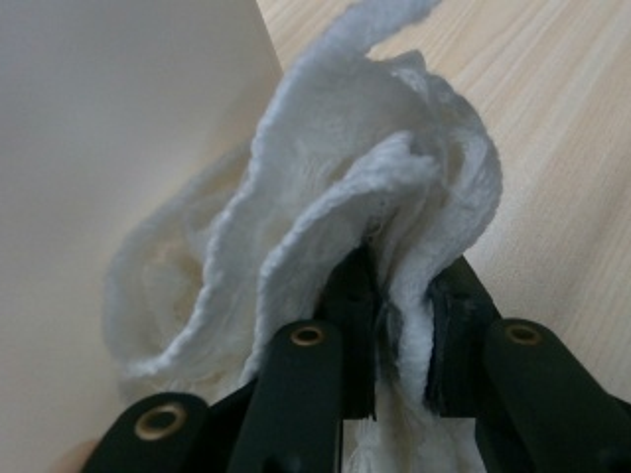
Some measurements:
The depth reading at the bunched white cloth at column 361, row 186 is 3.1 inches.
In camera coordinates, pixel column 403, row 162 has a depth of 3.0 inches.
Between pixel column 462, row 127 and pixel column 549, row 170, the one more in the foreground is pixel column 462, row 127.
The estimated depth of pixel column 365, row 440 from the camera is 3.6 inches.
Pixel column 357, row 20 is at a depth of 3.0 inches.
